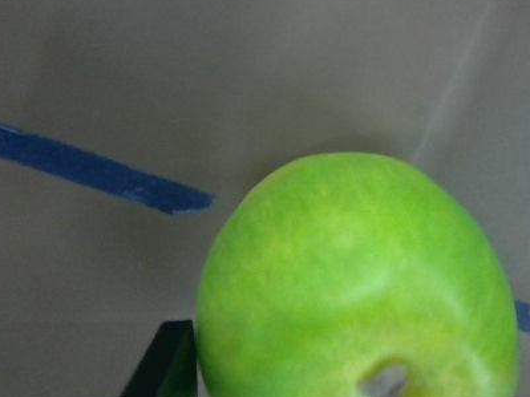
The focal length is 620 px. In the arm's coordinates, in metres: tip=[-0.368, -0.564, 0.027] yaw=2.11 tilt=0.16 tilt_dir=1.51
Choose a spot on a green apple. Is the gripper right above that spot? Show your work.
Green apple: at (356, 306)
Spot straight below the gripper: (379, 330)
Error right in the picture ≈ -0.009 m
Error up in the picture ≈ 0.020 m
Picture right, in the arm's axes = (cos(yaw), sin(yaw)) = (cos(2.11), sin(2.11)) = (-0.513, 0.858)
Picture up, in the arm's axes = (-sin(yaw), cos(yaw)) = (-0.858, -0.513)
Move = error right · picture right + error up · picture up = -0.009 · (-0.513, 0.858) + 0.020 · (-0.858, -0.513) = (-0.013, -0.018) m
Target = tip + move = (-0.368, -0.564) + (-0.013, -0.018) = (-0.381, -0.582) m
Length of the move = √((-0.013)² + (-0.018)²) = 0.022 m
Lined up (within 0.02 m)? 0.022 ≥ 0.02, so no
